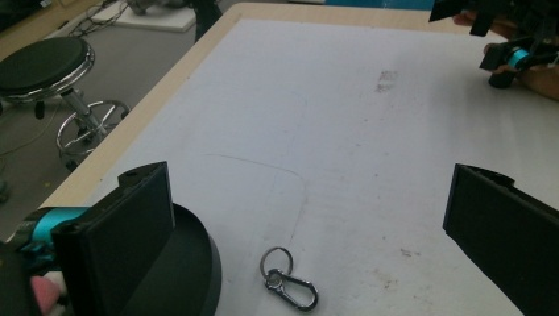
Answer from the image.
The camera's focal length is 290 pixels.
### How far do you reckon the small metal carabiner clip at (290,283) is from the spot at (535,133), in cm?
My estimate is 31.4 centimetres.

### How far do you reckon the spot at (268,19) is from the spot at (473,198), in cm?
My estimate is 58.3 centimetres.

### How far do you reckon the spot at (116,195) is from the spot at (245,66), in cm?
My estimate is 41.2 centimetres.

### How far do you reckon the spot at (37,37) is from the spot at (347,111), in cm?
My estimate is 265.0 centimetres.

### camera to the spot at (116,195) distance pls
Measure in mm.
It's about 68 millimetres away.

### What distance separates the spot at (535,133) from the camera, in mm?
It's roughly 313 millimetres from the lens.

